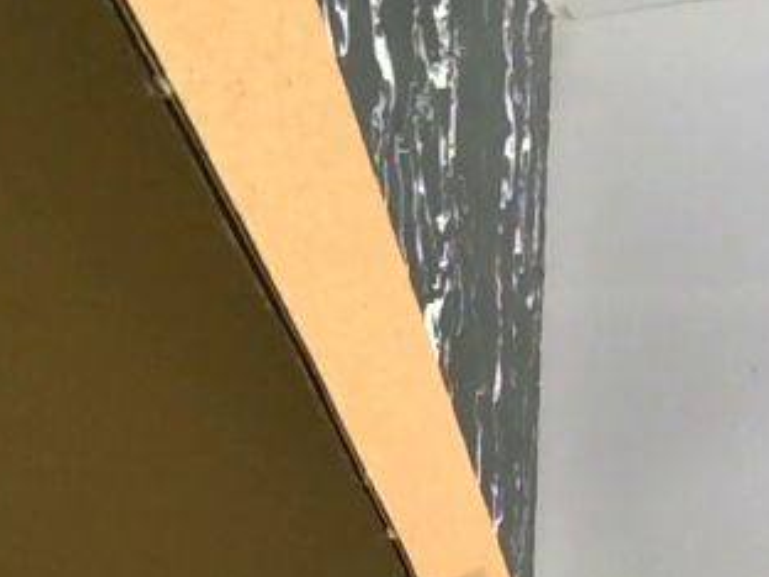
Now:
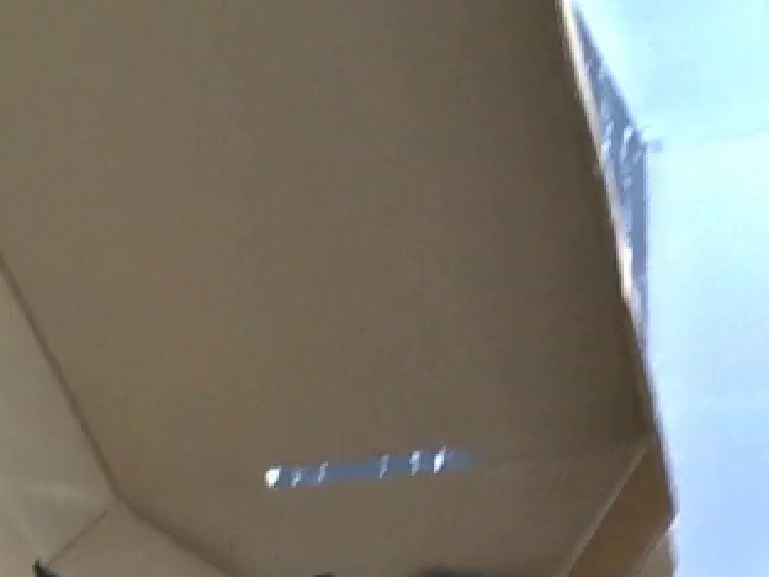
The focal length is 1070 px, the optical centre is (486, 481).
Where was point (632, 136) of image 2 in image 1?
[537, 8]
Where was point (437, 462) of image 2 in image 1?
moved
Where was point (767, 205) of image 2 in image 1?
[682, 85]
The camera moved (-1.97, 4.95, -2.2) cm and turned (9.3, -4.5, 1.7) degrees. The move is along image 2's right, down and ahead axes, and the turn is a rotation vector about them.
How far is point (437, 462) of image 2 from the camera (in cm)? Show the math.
Same point in image 1: it moved, so can't triangulate
Depth ≈ 22.7 cm
